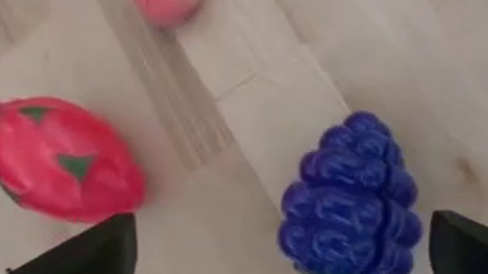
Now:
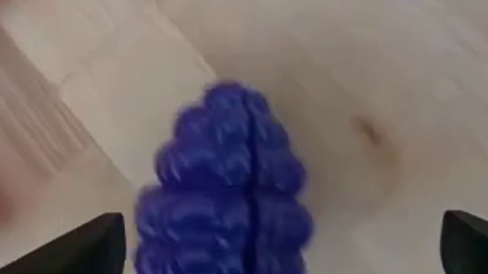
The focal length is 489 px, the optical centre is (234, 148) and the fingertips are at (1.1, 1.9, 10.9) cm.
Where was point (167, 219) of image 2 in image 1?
[318, 203]
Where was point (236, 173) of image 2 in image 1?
[372, 179]
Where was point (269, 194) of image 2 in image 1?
[394, 200]
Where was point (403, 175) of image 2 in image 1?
out of view
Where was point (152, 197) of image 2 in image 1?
[298, 189]
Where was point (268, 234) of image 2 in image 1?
[393, 228]
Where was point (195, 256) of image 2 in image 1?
[336, 235]
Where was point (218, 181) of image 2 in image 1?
[358, 182]
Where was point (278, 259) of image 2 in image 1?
[398, 249]
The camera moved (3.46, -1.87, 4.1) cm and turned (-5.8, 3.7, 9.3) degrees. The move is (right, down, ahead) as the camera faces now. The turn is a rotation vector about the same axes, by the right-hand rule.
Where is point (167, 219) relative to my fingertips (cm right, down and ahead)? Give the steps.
Same point in image 1: (318, 203)
Lens distortion: small
With the camera's turn undone = (318, 203) rotated by (5.8, -3.7, -9.3) degrees = (289, 142)
Disparity in x = 289 - 167 = 122 px
Pixels from centre = 289 - 234 = 55 px
Depth = (focal length * move right - pixels from centre * move ahead) / disparity = (489 * 3.46 - 55 * 4.1) / 122 = (1691.94 - 225.5) / 122 = 1466.44 / 122 = 12.0 cm
Right of the camera = (x - centre x) * depth / focal length = (167 - 234) * 12.0 / 489 = -1.6 cm
Down from the camera = (y - centre y) * depth / focal length = (219 - 148) * 12.0 / 489 = 1.7 cm
Offset = (right, down, depth) - fingertips = (-1.6, 1.7, 12.0) - (1.1, 1.9, 10.9) = (-2.7, -0.2, 1.1) cm
Would closing now pinch that exact spot? maybe
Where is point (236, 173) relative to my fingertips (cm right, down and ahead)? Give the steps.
Same point in image 1: (372, 179)
Lens distortion: small
With the camera's turn undone = (372, 179) rotated by (5.8, -3.7, -9.3) degrees = (338, 110)
Disparity in x = 338 - 236 = 102 px
Pixels from centre = 338 - 234 = 104 px
Depth = (focal length * move right - pixels from centre * move ahead) / disparity = (489 * 3.46 - 104 * 4.1) / 102 = (1691.94 - 426.4) / 102 = 1265.54 / 102 = 12.4 cm
Right of the camera = (x - centre x) * depth / focal length = (236 - 234) * 12.4 / 489 = 0.1 cm
Down from the camera = (y - centre y) * depth / focal length = (173 - 148) * 12.4 / 489 = 0.6 cm
Offset = (right, down, depth) - fingertips = (0.1, 0.6, 12.4) - (1.1, 1.9, 10.9) = (-1.0, -1.3, 1.5) cm
Would closing now pinch that exact spot? no
